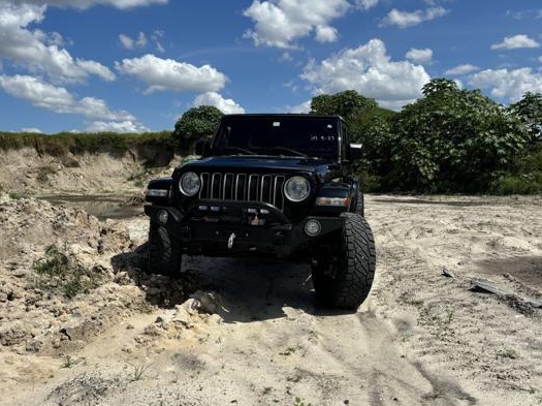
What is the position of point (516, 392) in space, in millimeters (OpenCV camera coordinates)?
(1568, 1207, 3272)

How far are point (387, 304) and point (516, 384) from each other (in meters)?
1.79

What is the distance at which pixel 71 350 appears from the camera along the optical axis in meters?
3.65

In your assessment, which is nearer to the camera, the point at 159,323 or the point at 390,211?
the point at 159,323

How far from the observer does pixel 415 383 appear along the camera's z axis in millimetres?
3407

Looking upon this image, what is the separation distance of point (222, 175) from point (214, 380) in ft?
6.02

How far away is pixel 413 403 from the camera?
124 inches

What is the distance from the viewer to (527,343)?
13.2 ft

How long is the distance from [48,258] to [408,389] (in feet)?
11.8

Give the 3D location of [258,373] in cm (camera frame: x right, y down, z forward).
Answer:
(-9, 118, 346)

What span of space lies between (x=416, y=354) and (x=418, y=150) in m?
14.5

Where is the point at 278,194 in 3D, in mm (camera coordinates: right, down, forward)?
(61, -71, 4343)

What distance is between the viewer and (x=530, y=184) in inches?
619

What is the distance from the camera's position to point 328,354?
12.6 feet

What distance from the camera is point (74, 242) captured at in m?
5.78

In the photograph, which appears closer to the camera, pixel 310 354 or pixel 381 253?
pixel 310 354

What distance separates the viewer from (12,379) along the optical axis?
3.22m

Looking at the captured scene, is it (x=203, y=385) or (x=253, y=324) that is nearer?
(x=203, y=385)

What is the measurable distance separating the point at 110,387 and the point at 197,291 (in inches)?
65.7

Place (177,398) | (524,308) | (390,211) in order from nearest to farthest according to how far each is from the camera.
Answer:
(177,398) → (524,308) → (390,211)

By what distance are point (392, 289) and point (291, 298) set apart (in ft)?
3.89

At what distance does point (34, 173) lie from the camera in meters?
26.5

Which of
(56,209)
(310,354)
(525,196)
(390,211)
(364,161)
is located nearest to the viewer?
(310,354)
